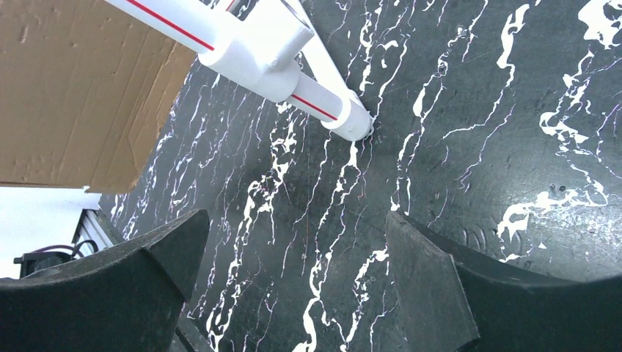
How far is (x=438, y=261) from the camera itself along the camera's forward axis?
0.088 meters

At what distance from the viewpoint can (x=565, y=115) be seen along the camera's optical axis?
21.5cm

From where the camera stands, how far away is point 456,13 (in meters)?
0.282

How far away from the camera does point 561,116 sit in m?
0.216

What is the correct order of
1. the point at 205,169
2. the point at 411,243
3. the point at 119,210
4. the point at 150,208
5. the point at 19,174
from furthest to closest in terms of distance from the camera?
the point at 119,210
the point at 150,208
the point at 205,169
the point at 19,174
the point at 411,243

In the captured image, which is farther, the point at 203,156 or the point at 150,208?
the point at 150,208

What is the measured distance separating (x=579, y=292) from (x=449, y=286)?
0.038 metres

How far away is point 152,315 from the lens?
9.5 cm

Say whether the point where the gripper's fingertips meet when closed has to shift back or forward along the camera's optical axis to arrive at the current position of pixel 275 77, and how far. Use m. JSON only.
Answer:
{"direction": "forward", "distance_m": 0.059}

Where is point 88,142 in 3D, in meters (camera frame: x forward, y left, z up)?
(0.385, 0.273, 0.045)

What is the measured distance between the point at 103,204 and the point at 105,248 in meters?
0.124

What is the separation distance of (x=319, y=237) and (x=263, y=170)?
126 millimetres

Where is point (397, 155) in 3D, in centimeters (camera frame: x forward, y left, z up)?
(29.0, -7.9, 2.1)

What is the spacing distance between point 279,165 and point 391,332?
0.719 feet

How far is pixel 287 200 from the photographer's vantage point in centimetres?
36.7

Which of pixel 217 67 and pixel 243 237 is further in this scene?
pixel 243 237

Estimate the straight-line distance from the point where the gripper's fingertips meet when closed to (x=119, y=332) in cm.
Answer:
8.4

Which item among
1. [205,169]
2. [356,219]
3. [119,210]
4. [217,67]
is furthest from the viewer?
[119,210]

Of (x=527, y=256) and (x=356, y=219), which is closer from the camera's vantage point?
(x=527, y=256)

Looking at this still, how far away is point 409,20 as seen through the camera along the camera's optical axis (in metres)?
0.313

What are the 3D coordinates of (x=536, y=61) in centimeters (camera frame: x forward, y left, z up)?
(23.3, -16.7, 8.7)

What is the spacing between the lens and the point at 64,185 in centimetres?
39.8

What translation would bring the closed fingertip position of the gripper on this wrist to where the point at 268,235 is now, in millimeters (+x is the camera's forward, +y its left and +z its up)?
(226, 43, -48)

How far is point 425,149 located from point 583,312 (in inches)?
9.42

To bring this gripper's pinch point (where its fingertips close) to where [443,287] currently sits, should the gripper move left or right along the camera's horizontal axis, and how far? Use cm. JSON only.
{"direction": "right", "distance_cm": 4.4}

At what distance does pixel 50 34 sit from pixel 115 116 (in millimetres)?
106

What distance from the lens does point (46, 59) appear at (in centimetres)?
31.4
